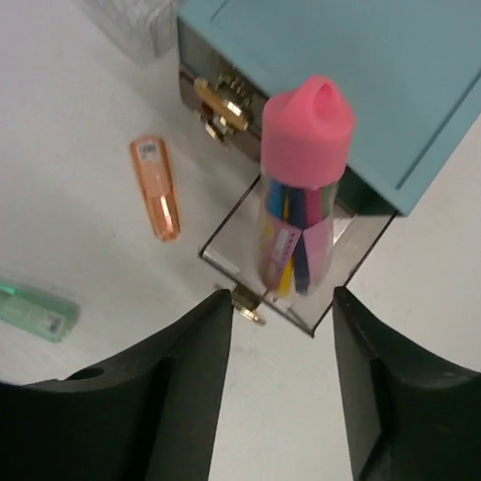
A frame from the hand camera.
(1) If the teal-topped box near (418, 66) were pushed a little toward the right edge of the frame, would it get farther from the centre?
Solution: yes
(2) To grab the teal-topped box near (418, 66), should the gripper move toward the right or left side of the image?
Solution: right
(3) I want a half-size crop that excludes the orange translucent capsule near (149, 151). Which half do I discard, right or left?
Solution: left
